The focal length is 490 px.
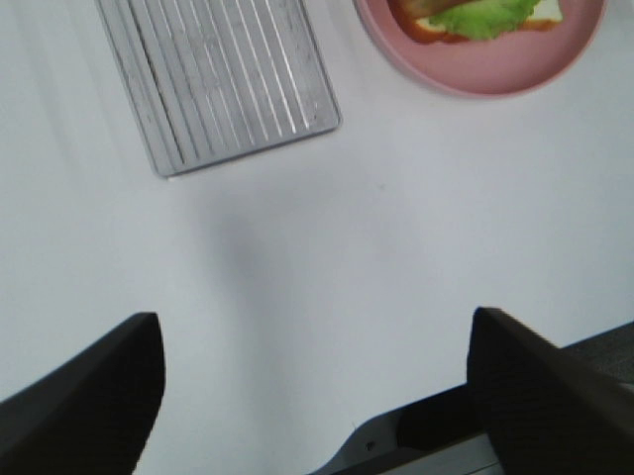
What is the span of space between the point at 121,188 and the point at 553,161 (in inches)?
13.71

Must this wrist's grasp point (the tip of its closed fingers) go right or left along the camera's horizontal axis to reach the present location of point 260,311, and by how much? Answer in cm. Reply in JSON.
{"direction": "left", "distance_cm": 4.2}

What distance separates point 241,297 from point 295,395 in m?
0.086

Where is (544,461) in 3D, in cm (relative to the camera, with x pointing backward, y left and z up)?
(-8.8, -4.1, -4.4)

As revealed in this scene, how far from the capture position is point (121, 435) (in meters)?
0.097

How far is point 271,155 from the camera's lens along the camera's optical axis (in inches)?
14.98

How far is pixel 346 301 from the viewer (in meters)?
0.384

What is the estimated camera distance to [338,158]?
1.273 ft

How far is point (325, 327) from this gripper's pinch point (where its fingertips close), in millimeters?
266

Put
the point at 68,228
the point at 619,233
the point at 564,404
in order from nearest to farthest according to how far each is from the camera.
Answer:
the point at 564,404
the point at 68,228
the point at 619,233

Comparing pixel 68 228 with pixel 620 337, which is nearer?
pixel 68 228

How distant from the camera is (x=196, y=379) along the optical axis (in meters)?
0.365

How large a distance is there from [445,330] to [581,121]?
21.2 cm

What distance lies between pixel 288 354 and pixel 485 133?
240mm

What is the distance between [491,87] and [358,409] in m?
0.275

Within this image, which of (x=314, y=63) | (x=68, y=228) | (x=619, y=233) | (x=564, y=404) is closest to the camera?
(x=564, y=404)

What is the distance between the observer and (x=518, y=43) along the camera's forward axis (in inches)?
16.04

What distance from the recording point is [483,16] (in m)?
0.380

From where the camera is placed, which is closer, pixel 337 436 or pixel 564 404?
pixel 564 404

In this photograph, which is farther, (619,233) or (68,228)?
(619,233)

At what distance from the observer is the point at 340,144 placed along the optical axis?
0.389 metres

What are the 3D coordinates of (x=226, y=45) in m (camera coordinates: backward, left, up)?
(-0.378, 0.068, 0.132)

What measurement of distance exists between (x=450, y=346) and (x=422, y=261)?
0.072 m

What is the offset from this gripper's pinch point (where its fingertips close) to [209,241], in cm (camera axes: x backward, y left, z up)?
(-25.0, 8.0, 1.2)

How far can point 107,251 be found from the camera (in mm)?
360

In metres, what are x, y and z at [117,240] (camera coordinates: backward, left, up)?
(-0.361, 0.145, -0.019)

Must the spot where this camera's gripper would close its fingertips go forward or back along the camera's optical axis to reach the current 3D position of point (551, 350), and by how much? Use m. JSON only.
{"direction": "back", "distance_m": 0.026}
